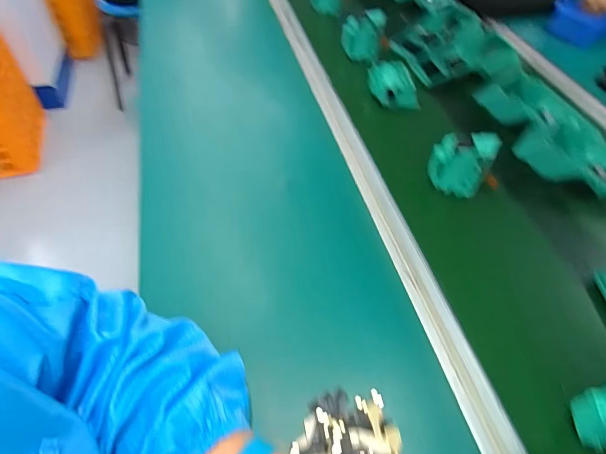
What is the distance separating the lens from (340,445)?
35.1 centimetres

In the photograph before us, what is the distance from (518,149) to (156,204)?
1787mm

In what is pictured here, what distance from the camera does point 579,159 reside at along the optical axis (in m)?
0.58

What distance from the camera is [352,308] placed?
1.86m

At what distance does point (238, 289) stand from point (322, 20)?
53.50 inches

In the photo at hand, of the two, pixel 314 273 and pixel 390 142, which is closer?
pixel 390 142

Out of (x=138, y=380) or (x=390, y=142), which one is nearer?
(x=138, y=380)

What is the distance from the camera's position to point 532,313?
22.19 inches

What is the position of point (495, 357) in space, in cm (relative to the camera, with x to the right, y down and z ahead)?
(27.4, 18.6, 56.8)

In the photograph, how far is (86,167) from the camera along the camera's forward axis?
6.424 feet

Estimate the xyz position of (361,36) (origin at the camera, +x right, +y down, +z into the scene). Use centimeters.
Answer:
(10.9, -35.8, 76.1)

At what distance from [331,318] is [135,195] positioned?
116.3 centimetres

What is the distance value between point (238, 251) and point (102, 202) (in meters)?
0.72

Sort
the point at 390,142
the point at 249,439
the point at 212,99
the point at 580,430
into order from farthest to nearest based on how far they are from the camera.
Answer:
1. the point at 212,99
2. the point at 390,142
3. the point at 580,430
4. the point at 249,439

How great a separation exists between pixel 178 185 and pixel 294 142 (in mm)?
636

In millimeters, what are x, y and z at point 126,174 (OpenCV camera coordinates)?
(-895, -263, 2003)

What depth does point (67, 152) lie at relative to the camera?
193.5 cm

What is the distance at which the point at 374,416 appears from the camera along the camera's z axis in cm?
37.2

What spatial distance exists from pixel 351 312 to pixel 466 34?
1302 millimetres

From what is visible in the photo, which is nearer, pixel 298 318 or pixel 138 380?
pixel 138 380

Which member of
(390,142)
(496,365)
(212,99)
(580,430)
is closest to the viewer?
(580,430)

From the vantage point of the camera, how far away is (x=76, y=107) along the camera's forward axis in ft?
6.22

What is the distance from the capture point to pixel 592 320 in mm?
523
